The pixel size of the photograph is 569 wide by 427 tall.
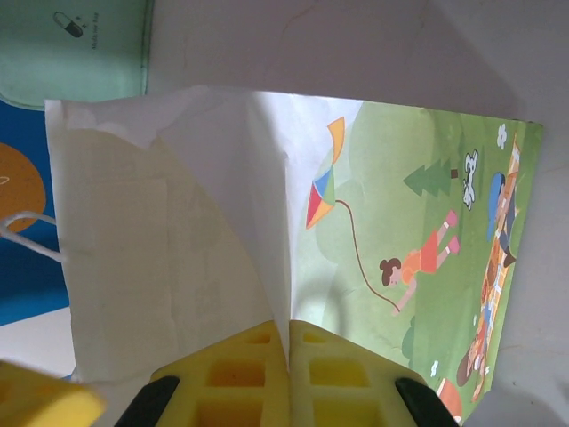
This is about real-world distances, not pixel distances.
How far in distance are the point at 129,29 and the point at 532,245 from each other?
62.1 centimetres

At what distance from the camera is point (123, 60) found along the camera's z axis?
1.889 feet

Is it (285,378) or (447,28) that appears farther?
(447,28)

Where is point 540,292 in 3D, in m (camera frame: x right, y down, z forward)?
(0.188, 0.057, 0.252)

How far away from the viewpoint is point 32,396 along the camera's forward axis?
0.365 feet

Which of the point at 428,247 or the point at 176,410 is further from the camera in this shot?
the point at 428,247

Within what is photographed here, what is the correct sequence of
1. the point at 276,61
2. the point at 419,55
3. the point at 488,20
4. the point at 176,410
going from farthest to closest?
the point at 276,61 > the point at 419,55 > the point at 488,20 > the point at 176,410

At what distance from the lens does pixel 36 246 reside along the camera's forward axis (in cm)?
60.5

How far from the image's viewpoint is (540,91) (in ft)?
0.776

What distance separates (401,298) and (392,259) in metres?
0.022

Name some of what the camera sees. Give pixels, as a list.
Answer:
- paper wall (178, 248)

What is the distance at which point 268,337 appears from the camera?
0.081 meters

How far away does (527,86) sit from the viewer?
9.50 inches

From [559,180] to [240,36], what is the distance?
0.376 m

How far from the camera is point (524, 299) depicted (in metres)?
0.260

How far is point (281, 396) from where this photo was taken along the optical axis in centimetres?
5.8

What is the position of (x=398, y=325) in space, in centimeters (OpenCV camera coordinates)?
(5.0, 4.9, 15.1)

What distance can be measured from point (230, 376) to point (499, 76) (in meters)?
0.280
